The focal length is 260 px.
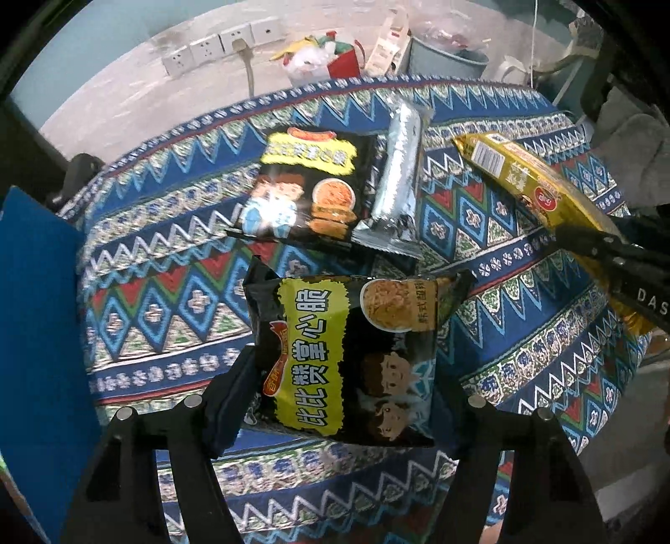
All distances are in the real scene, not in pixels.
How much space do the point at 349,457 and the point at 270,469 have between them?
50 mm

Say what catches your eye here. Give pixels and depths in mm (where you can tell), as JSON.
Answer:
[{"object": "blue panel", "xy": [38, 313]}, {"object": "silver wrapper", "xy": [397, 180], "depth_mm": 160}, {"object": "patterned tablecloth", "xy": [167, 292], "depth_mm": 153}]

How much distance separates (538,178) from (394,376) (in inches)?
6.96

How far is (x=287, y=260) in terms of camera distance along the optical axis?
0.555 ft

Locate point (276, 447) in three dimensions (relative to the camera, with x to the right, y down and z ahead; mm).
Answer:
(-35, 101, 131)

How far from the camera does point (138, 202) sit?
0.166m

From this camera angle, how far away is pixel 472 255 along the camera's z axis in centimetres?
17.4

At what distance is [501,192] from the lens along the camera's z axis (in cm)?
18.9

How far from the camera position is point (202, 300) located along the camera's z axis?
0.512ft

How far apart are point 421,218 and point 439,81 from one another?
0.581 ft

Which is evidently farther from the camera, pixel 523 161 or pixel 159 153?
pixel 159 153

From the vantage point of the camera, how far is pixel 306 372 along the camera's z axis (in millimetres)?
92

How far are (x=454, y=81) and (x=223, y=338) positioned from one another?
1.103ft

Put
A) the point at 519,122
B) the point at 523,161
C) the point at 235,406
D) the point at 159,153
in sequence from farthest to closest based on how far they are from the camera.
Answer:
the point at 519,122
the point at 159,153
the point at 523,161
the point at 235,406

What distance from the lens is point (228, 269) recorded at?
164 mm

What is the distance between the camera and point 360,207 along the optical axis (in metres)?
0.157

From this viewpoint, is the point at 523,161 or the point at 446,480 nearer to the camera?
the point at 446,480

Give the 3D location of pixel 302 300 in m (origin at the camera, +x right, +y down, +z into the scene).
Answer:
(-0.012, 0.007, 0.096)
